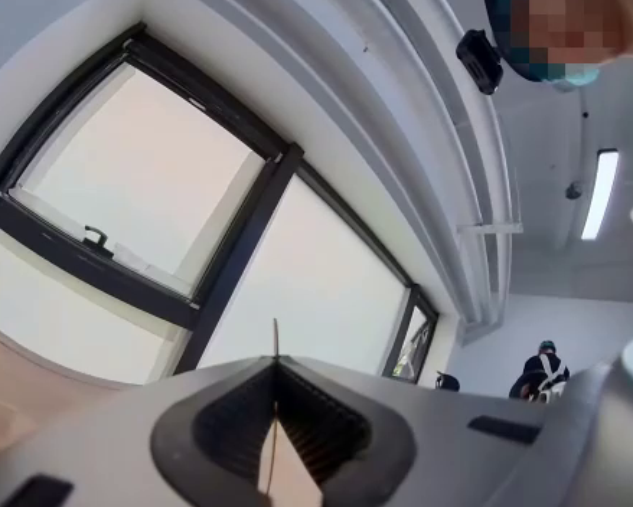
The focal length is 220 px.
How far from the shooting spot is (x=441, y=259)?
69.02 inches

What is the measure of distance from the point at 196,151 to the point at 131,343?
767 millimetres

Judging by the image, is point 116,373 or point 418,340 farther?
point 418,340

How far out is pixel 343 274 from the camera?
4.487ft

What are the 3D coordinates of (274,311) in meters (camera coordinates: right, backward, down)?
(-0.195, -1.010, 0.283)

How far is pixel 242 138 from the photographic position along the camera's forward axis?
0.814 meters

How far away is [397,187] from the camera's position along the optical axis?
115.4cm

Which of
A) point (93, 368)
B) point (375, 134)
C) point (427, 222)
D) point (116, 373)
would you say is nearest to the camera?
point (93, 368)

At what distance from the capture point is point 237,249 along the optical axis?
2.504 feet

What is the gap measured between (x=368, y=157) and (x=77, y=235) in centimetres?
117.6

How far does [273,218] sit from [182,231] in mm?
421

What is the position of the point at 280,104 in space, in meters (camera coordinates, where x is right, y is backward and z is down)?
(-0.125, -0.775, -0.609)

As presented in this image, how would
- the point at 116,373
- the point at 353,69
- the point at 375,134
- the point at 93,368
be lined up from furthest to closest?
the point at 375,134 → the point at 353,69 → the point at 116,373 → the point at 93,368

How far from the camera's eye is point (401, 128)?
0.969 metres

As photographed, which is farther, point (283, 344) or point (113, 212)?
point (283, 344)

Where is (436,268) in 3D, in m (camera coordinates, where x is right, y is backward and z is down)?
(0.914, -1.613, 0.113)

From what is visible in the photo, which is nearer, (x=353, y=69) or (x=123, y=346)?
(x=123, y=346)

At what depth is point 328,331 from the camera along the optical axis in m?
1.282

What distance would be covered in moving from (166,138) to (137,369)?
87.4cm

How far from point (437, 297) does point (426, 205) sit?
3.737 feet

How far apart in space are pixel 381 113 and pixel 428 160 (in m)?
0.343

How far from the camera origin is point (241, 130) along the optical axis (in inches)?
31.05

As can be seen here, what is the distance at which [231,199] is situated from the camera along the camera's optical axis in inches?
32.73
